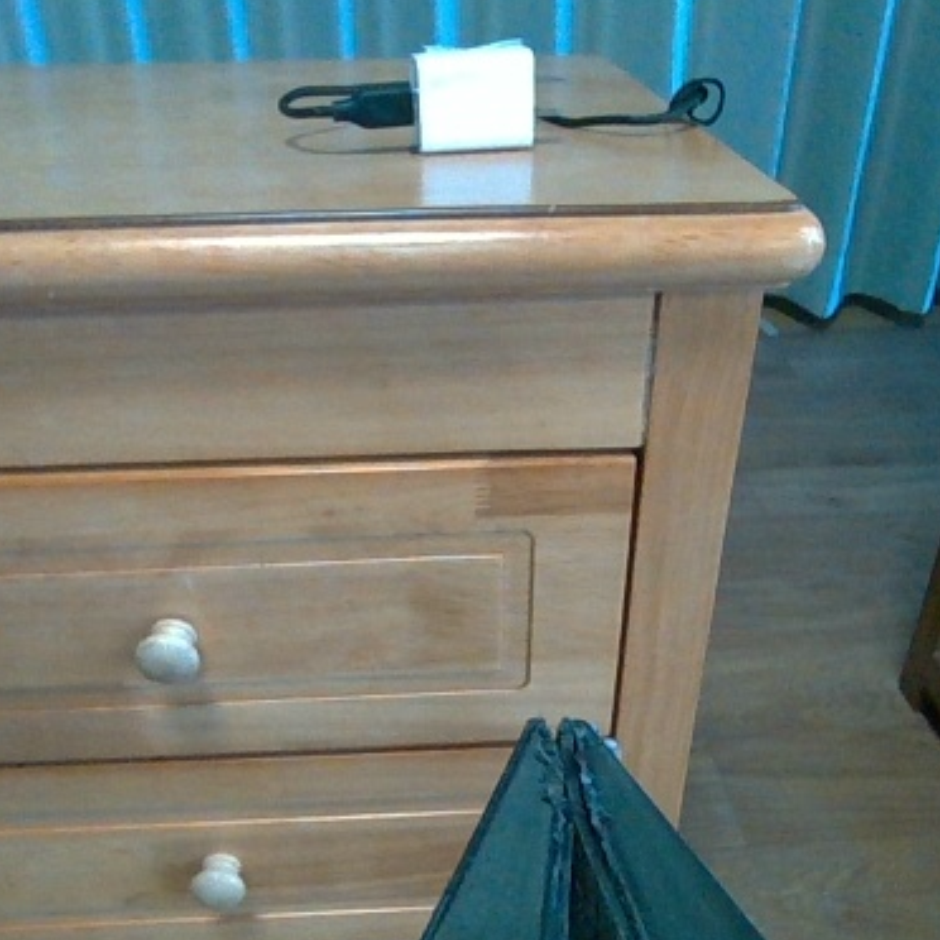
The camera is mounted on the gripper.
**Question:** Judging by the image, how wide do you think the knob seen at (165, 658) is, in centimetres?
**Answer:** 2.4 centimetres

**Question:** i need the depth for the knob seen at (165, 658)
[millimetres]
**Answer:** 390 millimetres

